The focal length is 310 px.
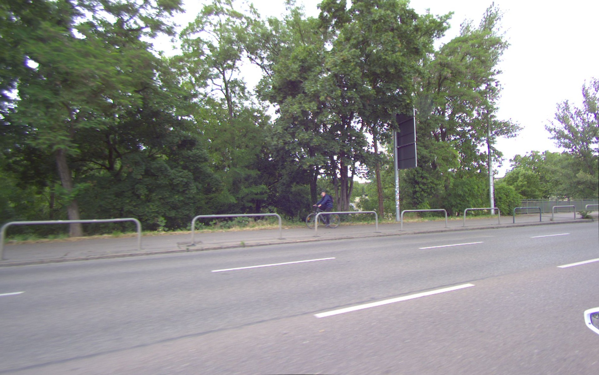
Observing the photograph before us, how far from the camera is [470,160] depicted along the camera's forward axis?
24469 millimetres

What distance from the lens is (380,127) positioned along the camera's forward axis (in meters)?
15.9

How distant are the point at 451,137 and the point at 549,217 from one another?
7.95m

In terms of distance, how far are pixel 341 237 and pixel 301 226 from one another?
305 centimetres

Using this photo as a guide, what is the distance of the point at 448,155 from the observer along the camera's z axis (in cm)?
2007

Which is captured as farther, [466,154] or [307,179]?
[466,154]

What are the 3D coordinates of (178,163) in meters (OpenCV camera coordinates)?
(-6.56, -1.35, 16.31)

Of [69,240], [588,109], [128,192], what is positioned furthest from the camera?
[588,109]

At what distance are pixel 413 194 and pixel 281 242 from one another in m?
13.9

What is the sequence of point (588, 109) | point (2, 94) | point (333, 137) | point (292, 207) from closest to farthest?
point (2, 94) → point (333, 137) → point (292, 207) → point (588, 109)

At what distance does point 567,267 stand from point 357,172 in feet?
33.2

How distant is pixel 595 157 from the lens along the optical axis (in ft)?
142

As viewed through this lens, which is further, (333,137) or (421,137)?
(421,137)

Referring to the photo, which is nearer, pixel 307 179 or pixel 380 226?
pixel 380 226

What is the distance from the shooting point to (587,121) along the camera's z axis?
41900 mm

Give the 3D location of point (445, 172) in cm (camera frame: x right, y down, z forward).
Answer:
(949, -108, 2025)

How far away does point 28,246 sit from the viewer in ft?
29.3

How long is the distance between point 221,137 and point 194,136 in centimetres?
273

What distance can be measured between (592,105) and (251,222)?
55145mm

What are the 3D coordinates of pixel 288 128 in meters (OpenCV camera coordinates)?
(-0.59, -2.65, 13.94)

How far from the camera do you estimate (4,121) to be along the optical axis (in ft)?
36.8

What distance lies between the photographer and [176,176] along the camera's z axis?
14.9m

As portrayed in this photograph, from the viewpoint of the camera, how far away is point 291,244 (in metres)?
9.75
